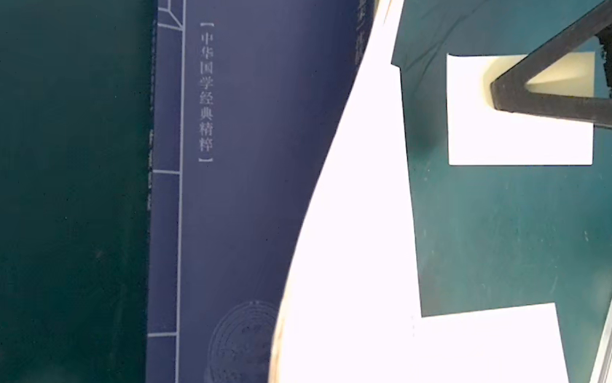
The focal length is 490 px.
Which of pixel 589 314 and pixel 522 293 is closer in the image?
pixel 522 293

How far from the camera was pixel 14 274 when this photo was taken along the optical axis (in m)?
0.13

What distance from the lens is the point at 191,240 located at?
6.06 inches

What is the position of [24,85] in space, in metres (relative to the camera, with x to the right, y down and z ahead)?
(-0.081, -0.029, 0.137)

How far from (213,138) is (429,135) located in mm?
134

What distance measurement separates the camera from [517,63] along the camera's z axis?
248mm

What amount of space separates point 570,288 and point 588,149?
113 millimetres

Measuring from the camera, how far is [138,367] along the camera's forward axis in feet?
0.50

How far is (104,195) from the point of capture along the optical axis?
0.489 ft

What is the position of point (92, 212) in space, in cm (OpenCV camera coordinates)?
(-6.4, 0.6, 14.7)

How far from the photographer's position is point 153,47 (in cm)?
16.2

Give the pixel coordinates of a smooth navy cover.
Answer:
[236, 172]

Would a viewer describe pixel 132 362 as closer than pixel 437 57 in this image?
Yes

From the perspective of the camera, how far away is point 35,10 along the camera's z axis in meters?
0.14

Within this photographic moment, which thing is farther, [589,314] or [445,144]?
[589,314]

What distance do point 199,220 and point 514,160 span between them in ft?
0.56

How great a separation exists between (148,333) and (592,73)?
22.4 centimetres

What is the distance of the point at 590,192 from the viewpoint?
1.194 ft
